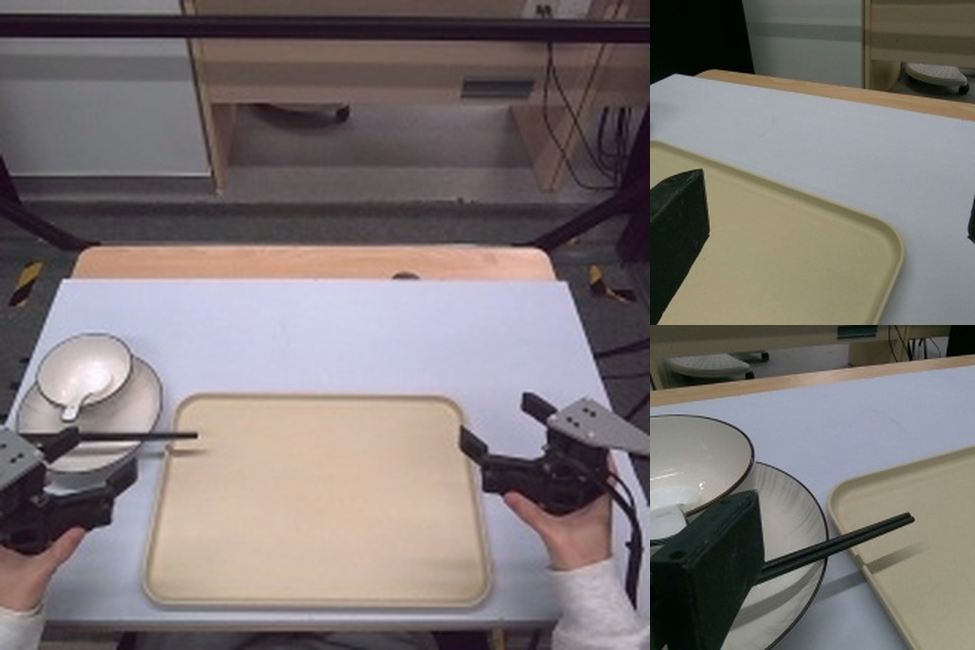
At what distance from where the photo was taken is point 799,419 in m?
0.38

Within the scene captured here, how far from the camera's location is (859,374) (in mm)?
525

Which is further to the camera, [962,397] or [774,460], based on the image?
[962,397]

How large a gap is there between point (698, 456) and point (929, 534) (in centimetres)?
18.3

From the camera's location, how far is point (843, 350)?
7.099 feet

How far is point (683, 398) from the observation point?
1.443 feet

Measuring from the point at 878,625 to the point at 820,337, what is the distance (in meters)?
1.44

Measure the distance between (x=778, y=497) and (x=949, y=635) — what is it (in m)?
0.15

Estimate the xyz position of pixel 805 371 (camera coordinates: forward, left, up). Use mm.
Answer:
(1872, 33, 664)

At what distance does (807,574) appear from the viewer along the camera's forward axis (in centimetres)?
20.3

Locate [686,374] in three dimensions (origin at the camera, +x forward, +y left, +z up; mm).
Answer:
(1760, 640, 581)

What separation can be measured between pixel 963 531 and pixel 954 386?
31.5 centimetres

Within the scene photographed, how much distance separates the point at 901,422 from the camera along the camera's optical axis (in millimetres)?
383

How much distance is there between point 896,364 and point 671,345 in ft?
3.26

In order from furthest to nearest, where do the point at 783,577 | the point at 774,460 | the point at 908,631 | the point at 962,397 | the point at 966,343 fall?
1. the point at 966,343
2. the point at 962,397
3. the point at 774,460
4. the point at 783,577
5. the point at 908,631

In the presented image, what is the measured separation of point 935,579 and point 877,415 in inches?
9.38

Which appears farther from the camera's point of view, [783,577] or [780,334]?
[780,334]

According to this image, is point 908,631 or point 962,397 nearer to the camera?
point 908,631

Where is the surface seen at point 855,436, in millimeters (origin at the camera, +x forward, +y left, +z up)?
(357, -48, 57)

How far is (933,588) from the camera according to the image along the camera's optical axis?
20.8 cm

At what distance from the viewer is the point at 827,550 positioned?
18.9cm

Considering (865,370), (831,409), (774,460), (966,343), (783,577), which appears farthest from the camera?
(966,343)

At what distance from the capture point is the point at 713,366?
5.667 feet
